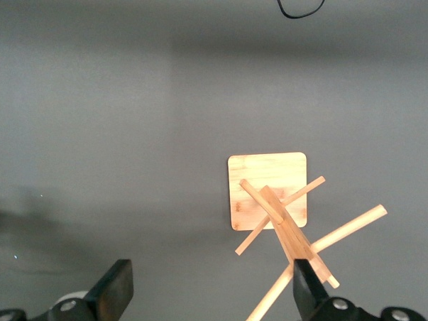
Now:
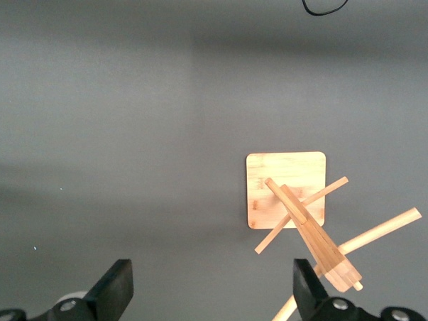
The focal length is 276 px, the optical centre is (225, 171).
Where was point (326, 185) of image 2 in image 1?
[306, 185]
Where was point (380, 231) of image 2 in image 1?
[348, 228]
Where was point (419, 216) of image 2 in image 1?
[385, 212]
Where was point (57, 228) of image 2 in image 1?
[39, 235]
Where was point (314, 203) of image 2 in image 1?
[294, 203]
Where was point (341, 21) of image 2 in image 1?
[318, 24]
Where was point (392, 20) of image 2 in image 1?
[366, 23]
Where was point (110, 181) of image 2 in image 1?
[92, 186]
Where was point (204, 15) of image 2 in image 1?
[183, 19]
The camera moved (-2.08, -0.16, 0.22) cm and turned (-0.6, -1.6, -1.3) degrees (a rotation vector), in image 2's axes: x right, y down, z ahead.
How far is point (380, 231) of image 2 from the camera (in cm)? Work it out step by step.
In image 1: (348, 228)
Lens distortion: small
Without the rotation = (348, 228) rotated by (0.6, 1.6, 1.3) degrees = (356, 229)
Disparity in x = 356 - 380 = -24 px
Pixels from centre = 356 - 225 = 131 px
Depth = (focal length * move right - pixels from centre * move ahead) / disparity = (276 * (-2.08) - 131 * 0.22) / (-24) = (-574.08 - 28.82) / (-24) = -602.9 / (-24) = 25.1 cm
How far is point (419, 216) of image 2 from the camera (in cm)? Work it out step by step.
In image 1: (385, 212)
Lens distortion: small
Without the rotation = (385, 212) rotated by (0.6, 1.6, 1.3) degrees = (394, 213)
Disparity in x = 394 - 419 = -25 px
Pixels from centre = 394 - 225 = 169 px
Depth = (focal length * move right - pixels from centre * move ahead) / disparity = (276 * (-2.08) - 169 * 0.22) / (-25) = (-574.08 - 37.18) / (-25) = -611.26 / (-25) = 24.5 cm
